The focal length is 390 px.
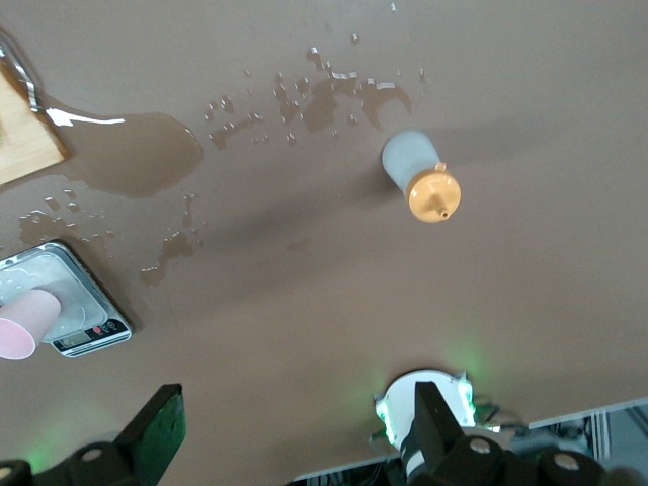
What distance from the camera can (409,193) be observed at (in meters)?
0.41

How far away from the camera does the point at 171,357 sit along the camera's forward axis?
725 mm

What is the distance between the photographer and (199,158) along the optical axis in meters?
0.54

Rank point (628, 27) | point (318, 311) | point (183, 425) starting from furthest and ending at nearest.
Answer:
point (318, 311) > point (628, 27) > point (183, 425)

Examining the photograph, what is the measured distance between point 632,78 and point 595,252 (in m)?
0.26

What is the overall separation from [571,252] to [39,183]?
810mm

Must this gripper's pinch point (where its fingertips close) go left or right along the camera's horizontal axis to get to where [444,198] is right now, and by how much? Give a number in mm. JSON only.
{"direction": "right", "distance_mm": 131}

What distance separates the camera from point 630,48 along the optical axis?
18.79 inches

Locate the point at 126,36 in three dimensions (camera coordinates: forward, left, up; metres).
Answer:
(0.471, 0.243, 0.252)

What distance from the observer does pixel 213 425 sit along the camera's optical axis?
81.7 cm

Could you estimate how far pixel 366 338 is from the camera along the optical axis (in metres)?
0.70

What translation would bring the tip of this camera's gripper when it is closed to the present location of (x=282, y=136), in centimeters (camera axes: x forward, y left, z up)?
(36.5, 4.8, 20.6)

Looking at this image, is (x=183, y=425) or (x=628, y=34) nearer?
(x=183, y=425)

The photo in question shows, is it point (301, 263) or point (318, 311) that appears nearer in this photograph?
point (301, 263)

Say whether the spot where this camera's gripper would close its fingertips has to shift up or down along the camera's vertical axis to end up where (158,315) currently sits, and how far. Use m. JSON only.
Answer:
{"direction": "down", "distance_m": 0.063}

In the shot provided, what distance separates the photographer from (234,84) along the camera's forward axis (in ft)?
1.63

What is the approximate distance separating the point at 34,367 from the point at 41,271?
0.895 feet

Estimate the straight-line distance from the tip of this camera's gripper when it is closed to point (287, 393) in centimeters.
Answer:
65.2

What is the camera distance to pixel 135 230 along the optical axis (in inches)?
23.51

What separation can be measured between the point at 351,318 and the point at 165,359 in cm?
35.8

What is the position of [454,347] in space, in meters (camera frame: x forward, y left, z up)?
(0.713, -0.233, -0.188)

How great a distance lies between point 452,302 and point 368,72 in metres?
0.39

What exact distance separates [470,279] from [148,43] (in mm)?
571

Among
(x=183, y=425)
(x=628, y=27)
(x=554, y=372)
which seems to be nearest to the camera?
(x=183, y=425)

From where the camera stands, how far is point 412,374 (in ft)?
2.40

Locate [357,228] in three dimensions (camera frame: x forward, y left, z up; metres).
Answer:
(0.597, -0.048, 0.025)

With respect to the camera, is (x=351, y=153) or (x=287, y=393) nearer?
(x=351, y=153)
